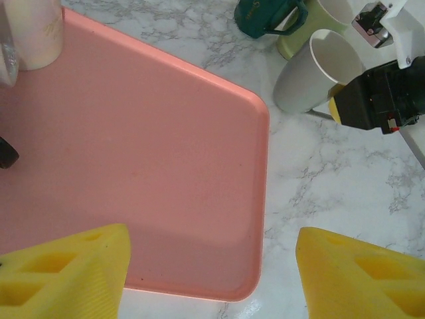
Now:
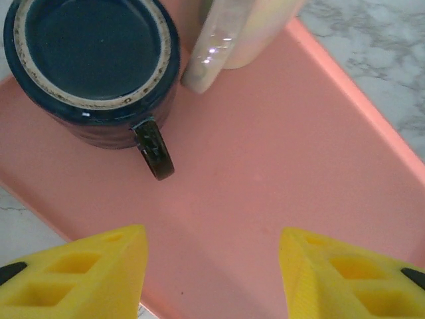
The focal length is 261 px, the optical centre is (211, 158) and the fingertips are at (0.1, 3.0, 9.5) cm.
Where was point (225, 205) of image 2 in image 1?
[89, 168]
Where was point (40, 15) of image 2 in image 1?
out of view
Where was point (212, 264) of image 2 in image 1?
[102, 218]
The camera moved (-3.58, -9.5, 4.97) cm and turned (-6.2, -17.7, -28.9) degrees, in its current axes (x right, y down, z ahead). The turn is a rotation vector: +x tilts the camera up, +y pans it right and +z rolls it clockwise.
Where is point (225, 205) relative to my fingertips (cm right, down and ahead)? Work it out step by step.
Match in image 1: (89, 168)
Lens distortion: small
Without the rotation = (89, 168) rotated by (6.2, 17.7, 28.9) degrees = (190, 104)
Shift in y = 104 - 205 = -101 px
Pixels from centre = 104 - 158 = -54 px
Depth = (focal length × move down - pixels from centre × move ahead) / shift = (261 × (-9.5) - (-54) × 4.97) / (-101) = (-2479.5 - (-268.38)) / (-101) = -2211.12 / (-101) = 21.9 cm
Right of the camera = (x - centre x) × depth / focal length = (225 - 211) × 21.9 / 261 = 1.2 cm
Down from the camera = (y - centre y) × depth / focal length = (205 - 158) × 21.9 / 261 = 3.9 cm
From the fingertips = (right, down, depth) - fingertips = (1.2, 3.9, 21.9) - (0.1, 3.0, 9.5) = (1.1, 0.9, 12.4) cm
Between the fingers? no
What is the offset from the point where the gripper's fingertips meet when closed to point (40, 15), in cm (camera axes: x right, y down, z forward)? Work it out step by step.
Match in image 1: out of view, so can't triangulate
Estimated depth ≈ 11.9 cm
Right of the camera = (x - centre x) × depth / focal length = (40 - 211) × 11.9 / 261 = -7.8 cm
Down from the camera = (y - centre y) × depth / focal length = (15 - 158) × 11.9 / 261 = -6.5 cm
From the fingertips = (right, down, depth) - fingertips = (-7.8, -6.5, 11.9) - (0.1, 3.0, 9.5) = (-7.9, -9.5, 2.4) cm
Between the fingers? no
